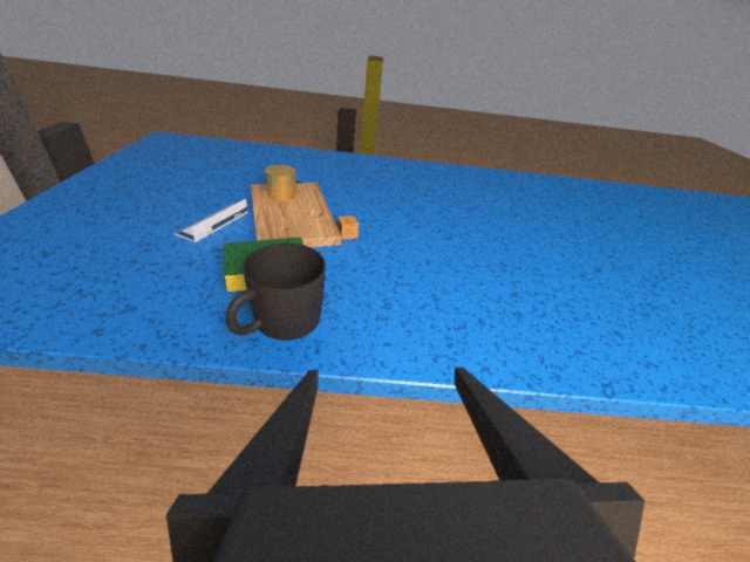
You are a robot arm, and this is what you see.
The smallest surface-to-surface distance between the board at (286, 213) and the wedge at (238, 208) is 0.010 meters.
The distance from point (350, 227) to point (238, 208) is 0.195 meters.
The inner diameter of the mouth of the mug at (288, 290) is 0.084 meters.
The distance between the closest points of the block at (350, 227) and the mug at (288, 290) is 0.153 meters.
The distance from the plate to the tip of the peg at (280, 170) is 0.046 meters.
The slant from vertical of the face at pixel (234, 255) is 90 deg.
